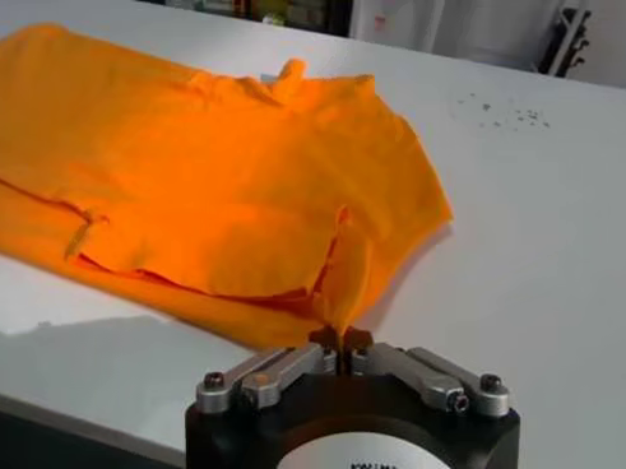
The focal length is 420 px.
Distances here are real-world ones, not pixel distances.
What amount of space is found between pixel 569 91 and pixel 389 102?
0.277m

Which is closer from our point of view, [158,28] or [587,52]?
[158,28]

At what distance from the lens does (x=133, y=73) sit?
1.558 ft

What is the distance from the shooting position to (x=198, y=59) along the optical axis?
21.12 inches

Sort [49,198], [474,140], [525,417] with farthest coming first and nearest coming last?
[474,140] > [49,198] > [525,417]

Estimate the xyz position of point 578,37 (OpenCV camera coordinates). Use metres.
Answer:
(0.991, -0.735, 1.560)

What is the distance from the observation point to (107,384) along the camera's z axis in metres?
0.220

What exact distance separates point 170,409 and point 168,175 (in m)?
0.200

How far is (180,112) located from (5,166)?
0.517ft

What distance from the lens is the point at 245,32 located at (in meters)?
0.620

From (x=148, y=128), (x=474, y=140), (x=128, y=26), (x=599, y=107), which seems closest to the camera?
(x=148, y=128)

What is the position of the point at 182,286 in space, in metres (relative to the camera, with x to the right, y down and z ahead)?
(-0.083, 0.033, 0.271)

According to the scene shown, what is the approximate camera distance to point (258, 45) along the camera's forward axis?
58.8 centimetres

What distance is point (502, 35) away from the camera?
1.696m

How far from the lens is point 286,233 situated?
0.300 metres

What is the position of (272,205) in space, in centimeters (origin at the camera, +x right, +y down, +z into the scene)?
(-3.1, -2.2, 32.1)

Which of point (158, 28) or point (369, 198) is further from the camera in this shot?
point (158, 28)

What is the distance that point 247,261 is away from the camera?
0.291m

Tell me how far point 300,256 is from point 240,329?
64 mm

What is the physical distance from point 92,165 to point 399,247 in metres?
0.259

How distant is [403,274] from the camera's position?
0.971ft

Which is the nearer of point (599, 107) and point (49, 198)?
point (49, 198)

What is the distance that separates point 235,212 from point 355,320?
0.387 ft
